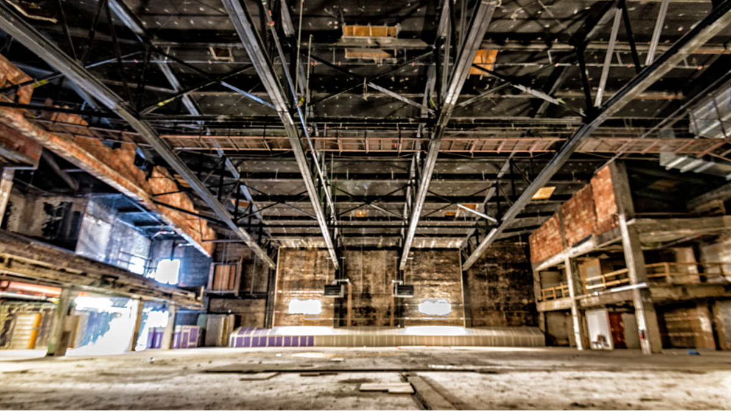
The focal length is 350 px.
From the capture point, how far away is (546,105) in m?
9.45

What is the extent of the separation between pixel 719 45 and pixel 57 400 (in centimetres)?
1232

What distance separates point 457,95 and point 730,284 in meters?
13.8

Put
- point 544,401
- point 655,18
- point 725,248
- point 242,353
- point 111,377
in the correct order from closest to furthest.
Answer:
point 544,401
point 111,377
point 655,18
point 242,353
point 725,248

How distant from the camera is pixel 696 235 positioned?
13.2 metres

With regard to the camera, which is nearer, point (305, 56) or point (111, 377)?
point (111, 377)

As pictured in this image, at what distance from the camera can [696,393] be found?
3.26 meters

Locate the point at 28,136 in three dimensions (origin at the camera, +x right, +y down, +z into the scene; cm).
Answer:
(-797, -164, 827)

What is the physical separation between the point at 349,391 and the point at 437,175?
34.7ft

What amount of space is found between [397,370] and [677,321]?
17560mm

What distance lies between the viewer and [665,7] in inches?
208

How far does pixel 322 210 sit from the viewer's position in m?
11.8

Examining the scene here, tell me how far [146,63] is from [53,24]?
2.07 meters

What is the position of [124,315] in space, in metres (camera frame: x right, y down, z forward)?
(-10.96, 4.99, 15.91)

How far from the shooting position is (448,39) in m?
6.63

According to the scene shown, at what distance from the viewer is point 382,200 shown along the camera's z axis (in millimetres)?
14438

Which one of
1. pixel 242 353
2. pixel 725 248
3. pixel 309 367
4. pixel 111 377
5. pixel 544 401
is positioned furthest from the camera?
pixel 725 248

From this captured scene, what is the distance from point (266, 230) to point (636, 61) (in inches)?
668

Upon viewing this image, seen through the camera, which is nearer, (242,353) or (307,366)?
(307,366)

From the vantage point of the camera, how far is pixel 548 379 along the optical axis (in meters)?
4.18

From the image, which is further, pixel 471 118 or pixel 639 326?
pixel 639 326

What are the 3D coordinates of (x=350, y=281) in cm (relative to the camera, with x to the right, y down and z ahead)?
(-88, 450, 2064)

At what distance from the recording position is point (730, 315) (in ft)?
45.2
